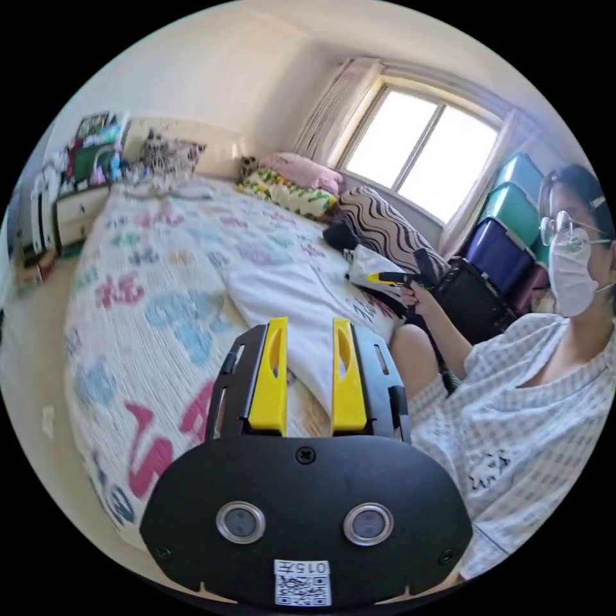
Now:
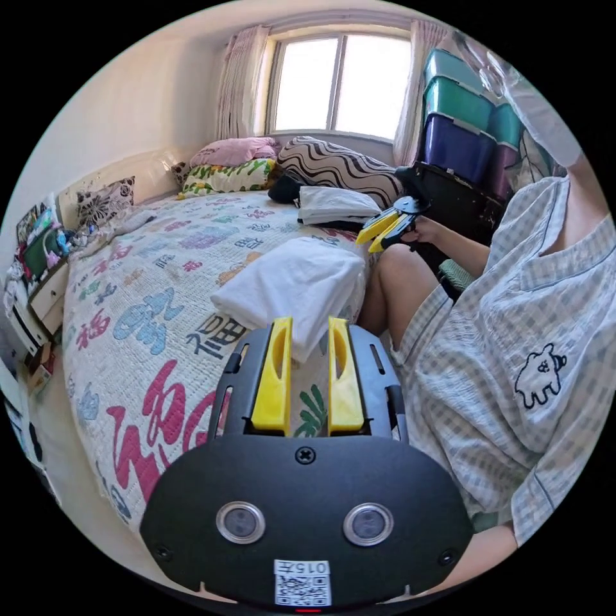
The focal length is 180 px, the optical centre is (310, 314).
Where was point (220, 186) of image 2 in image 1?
[278, 198]
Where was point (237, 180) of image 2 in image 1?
[296, 201]
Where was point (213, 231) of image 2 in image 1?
[269, 250]
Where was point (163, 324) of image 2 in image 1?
[208, 333]
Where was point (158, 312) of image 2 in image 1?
[204, 317]
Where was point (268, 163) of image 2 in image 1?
[329, 199]
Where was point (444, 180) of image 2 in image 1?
[475, 281]
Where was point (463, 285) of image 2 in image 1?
[459, 384]
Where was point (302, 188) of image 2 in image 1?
[360, 247]
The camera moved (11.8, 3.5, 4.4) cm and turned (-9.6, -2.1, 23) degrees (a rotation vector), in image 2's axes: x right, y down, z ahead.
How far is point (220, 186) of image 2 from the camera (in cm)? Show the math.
Match in image 1: (278, 198)
Lens distortion: too large to triangulate
Depth ≈ 123.2 cm
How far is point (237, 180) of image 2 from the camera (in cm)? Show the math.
Match in image 1: (296, 201)
Lens distortion: too large to triangulate
Depth ≈ 121.3 cm
